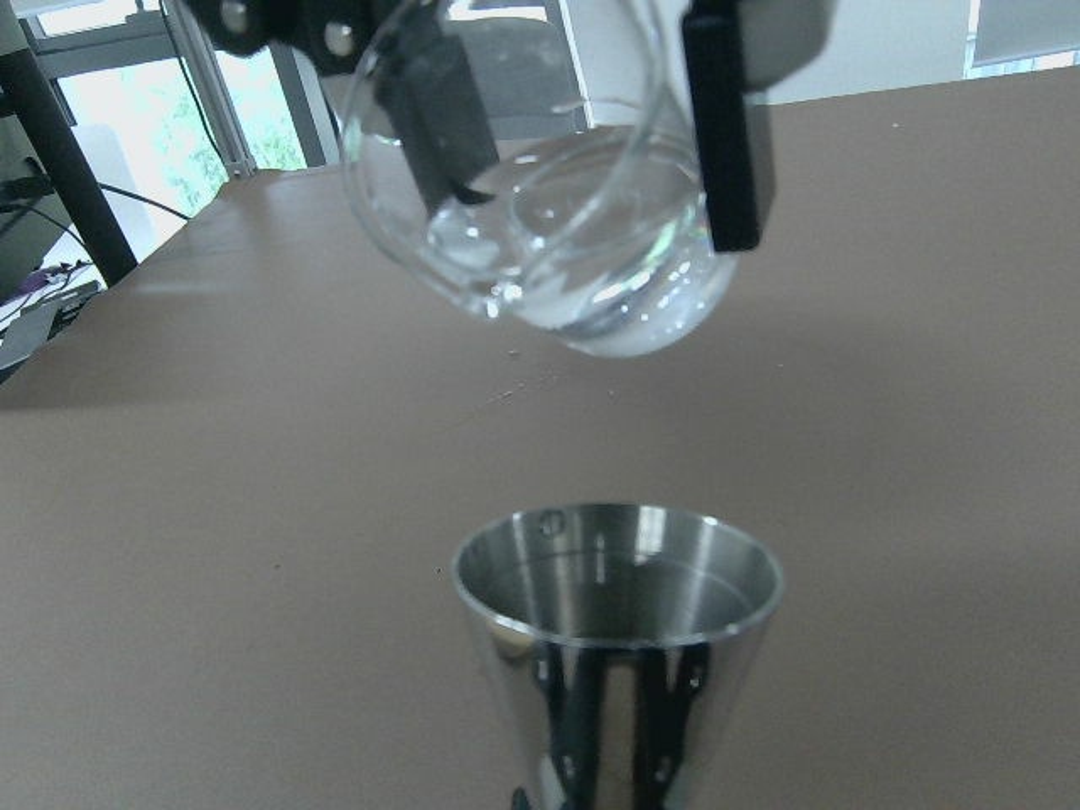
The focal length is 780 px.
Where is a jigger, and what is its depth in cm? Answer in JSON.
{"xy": [620, 615], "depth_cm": 14.2}
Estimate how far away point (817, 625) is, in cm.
35.0
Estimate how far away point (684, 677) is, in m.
0.098
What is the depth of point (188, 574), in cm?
44.3
